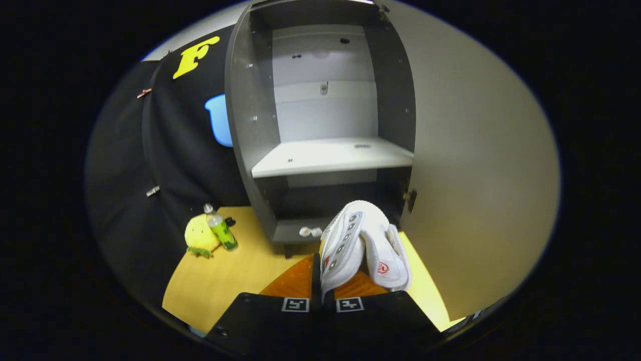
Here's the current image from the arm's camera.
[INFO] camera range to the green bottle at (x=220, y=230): 420 millimeters
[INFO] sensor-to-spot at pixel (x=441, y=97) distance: 178 millimeters
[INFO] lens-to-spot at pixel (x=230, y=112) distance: 216 millimeters
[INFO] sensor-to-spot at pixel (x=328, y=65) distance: 396 millimeters
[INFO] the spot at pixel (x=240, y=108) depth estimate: 239 millimeters
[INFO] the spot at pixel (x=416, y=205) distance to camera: 319 millimeters
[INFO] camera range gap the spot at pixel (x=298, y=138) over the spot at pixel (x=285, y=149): 103 millimeters
